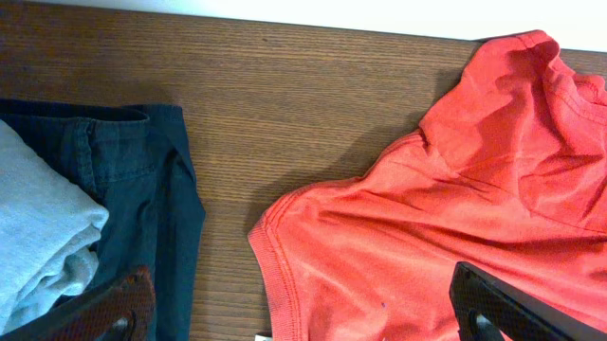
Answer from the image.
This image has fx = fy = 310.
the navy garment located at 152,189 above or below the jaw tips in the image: above
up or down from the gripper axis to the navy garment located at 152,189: down
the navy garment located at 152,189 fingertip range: 159 mm
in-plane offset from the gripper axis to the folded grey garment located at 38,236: left: 131 mm and down: 23 mm
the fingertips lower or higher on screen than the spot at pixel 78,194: lower
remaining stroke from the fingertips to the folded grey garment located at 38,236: 50 mm
